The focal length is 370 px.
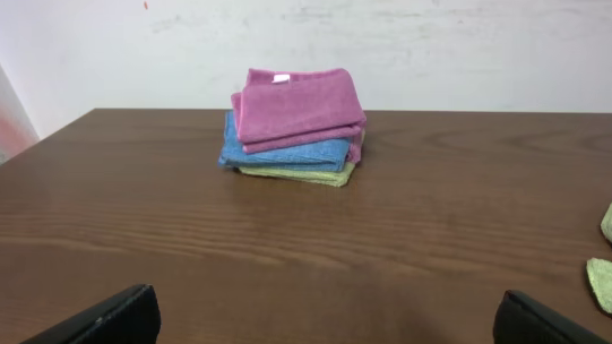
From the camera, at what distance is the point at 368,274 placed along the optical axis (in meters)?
0.31

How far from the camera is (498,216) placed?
0.36m

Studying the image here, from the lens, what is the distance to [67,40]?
2.275ft

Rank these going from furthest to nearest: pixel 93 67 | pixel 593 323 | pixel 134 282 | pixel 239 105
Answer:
pixel 93 67 → pixel 239 105 → pixel 134 282 → pixel 593 323

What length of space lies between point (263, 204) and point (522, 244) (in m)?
0.26

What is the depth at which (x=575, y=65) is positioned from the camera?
0.54 m

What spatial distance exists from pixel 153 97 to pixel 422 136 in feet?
1.67

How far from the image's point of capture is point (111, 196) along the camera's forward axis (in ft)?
1.50

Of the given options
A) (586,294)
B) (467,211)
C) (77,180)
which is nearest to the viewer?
(586,294)

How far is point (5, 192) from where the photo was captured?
1.605ft

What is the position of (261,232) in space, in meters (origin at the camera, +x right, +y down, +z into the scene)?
(-0.044, 0.061, 0.375)

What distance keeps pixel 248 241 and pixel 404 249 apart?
0.15m

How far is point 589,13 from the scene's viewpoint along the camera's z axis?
1.652 ft

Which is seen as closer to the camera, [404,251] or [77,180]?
[404,251]

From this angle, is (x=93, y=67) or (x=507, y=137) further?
(x=93, y=67)

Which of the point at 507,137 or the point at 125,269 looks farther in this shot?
the point at 507,137

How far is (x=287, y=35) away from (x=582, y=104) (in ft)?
1.60

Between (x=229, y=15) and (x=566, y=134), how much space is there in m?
0.54

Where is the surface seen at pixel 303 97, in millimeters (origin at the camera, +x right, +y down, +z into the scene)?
(-2, -86, 431)

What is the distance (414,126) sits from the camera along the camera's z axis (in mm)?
554

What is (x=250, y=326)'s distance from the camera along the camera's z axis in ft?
0.93

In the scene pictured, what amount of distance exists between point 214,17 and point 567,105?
595 millimetres

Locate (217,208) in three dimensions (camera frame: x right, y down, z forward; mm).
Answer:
(-98, 41, 416)
